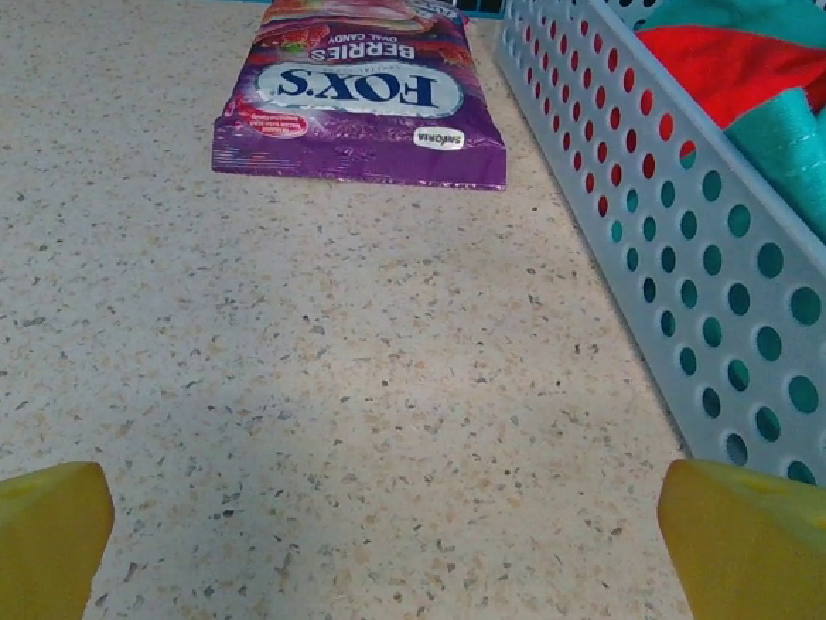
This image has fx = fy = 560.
- Should the end effector go left or right so it's aligned with the basket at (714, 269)? Format: JSON
- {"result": "right"}
- Report the distance the basket lies ahead of the fingertips along the gripper's heading. I need it in metres. Roughly is fine. Format: JSON
- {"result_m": 0.08}
